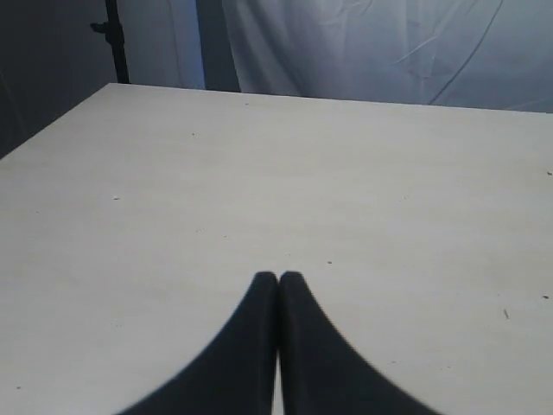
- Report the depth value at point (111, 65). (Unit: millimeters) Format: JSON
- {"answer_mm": 959}
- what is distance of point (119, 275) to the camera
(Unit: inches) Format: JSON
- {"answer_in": 14.1}
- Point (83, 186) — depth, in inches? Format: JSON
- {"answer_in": 18.4}
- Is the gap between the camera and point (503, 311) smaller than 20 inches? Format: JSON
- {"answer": true}
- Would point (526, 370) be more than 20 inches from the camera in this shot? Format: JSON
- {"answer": false}
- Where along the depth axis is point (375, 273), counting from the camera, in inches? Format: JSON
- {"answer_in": 14.1}
